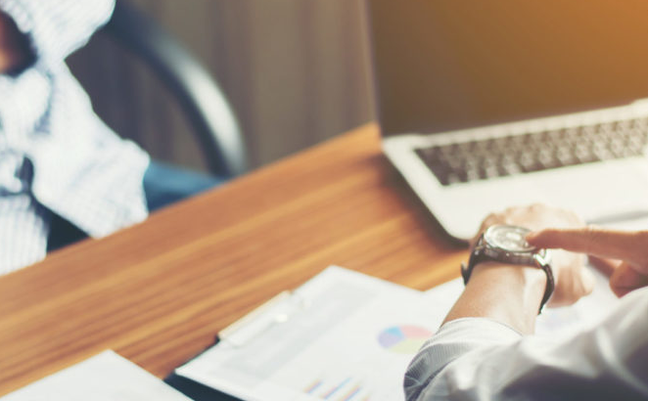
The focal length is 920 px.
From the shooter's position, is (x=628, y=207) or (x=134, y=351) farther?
(x=628, y=207)

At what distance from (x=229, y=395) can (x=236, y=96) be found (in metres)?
1.93

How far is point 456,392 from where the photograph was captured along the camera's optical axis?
572 mm

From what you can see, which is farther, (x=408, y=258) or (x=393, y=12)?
(x=393, y=12)

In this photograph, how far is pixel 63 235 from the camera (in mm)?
1468

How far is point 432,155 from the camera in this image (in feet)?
3.87

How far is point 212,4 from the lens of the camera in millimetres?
2600

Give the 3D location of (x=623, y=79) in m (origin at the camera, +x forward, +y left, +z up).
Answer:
(1.27, -0.41, 0.17)

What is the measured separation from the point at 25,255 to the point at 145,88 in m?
1.53

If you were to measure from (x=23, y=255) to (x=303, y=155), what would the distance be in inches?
18.0

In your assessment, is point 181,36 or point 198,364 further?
point 181,36

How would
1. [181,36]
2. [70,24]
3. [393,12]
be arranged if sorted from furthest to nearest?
1. [181,36]
2. [70,24]
3. [393,12]

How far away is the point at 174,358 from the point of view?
864mm

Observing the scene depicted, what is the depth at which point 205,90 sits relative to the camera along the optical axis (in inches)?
59.4

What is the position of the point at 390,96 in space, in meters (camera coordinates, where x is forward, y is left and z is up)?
(1.22, -0.09, 0.14)

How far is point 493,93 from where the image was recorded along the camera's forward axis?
48.8 inches

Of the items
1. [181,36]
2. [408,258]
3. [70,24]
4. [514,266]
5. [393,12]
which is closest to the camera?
[514,266]

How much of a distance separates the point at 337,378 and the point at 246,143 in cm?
192

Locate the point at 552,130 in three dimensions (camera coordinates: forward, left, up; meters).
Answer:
(1.22, -0.30, 0.09)

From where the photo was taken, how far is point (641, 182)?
1111 millimetres

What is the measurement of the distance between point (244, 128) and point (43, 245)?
4.30 feet

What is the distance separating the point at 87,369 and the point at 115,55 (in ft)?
6.89

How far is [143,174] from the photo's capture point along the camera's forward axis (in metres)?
1.60
